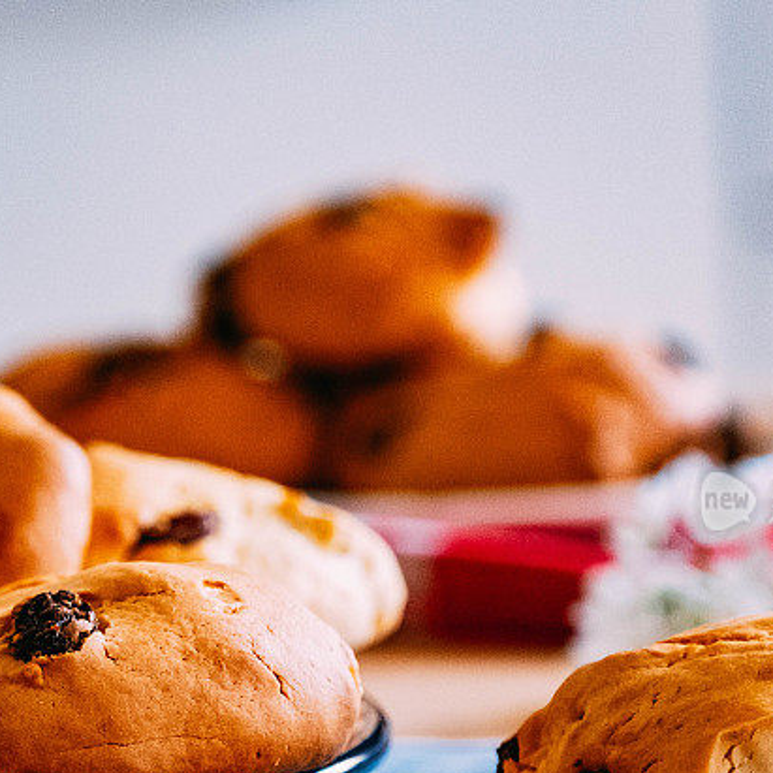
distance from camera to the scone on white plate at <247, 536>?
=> Roughly 18.7 inches.
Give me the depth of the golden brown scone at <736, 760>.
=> Roughly 12.8 inches.
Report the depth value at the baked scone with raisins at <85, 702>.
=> Roughly 12.8 inches.
